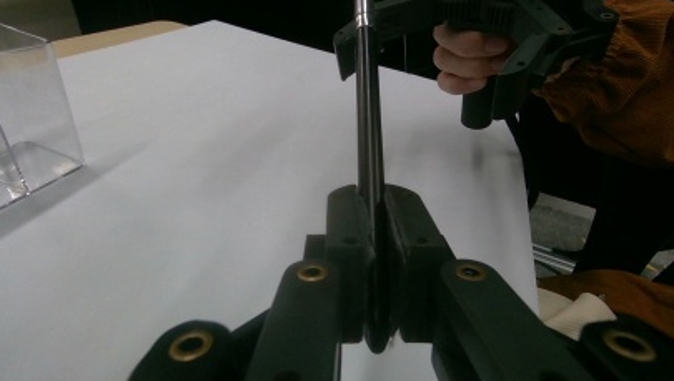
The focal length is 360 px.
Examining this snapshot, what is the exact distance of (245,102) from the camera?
0.381m

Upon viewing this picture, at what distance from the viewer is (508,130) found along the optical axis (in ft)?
1.440

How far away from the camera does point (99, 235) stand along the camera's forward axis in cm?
21.0

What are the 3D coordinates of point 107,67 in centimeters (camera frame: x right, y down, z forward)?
(-24.7, -13.3, 38.6)

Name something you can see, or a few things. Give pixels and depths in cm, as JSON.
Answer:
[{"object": "handle", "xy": [366, 118], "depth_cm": 11.5}]

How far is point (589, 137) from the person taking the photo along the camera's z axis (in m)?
0.335

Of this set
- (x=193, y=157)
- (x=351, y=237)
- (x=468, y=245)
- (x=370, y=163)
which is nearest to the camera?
(x=351, y=237)

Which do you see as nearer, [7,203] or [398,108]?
[7,203]

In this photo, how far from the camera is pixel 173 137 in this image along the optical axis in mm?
304

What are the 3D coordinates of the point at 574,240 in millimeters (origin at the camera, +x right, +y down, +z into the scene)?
(924, 194, 1390)

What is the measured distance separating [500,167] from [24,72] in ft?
1.232

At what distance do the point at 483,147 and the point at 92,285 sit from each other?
0.366m

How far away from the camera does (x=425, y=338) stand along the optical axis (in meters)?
0.080

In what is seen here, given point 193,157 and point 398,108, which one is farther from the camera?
point 398,108

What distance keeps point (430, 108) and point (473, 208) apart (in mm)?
195

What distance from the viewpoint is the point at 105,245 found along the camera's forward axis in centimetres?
20.5

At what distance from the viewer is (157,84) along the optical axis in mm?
375

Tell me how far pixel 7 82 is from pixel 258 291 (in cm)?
17.3
